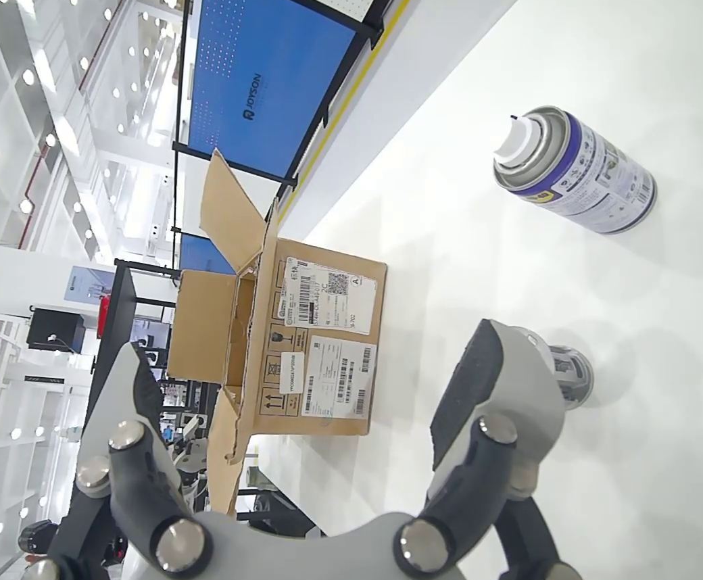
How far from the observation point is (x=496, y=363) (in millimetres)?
86

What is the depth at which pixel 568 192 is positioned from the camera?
0.624 feet

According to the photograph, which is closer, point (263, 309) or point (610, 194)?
point (610, 194)

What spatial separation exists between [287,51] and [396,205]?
2245 millimetres

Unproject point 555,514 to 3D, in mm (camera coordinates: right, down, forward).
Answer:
(140, 154, 218)

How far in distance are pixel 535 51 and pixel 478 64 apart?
0.077 meters

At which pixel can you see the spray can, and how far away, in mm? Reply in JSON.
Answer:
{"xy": [579, 178], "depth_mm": 185}

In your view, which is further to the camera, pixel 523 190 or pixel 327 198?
pixel 327 198

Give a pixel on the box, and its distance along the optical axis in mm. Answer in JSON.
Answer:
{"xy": [301, 343], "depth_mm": 392}

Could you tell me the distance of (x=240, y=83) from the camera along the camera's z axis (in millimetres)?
2282

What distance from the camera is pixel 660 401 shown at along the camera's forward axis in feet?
0.607

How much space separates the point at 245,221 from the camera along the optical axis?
1.422 feet

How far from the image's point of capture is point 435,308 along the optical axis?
1.199ft

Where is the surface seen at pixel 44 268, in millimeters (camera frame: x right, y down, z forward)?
(-3485, -245, 3324)

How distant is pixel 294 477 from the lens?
0.623 m

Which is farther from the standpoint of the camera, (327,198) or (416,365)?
(327,198)

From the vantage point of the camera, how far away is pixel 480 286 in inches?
12.44

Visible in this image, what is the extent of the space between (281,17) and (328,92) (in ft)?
1.932

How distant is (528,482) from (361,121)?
2.242 meters
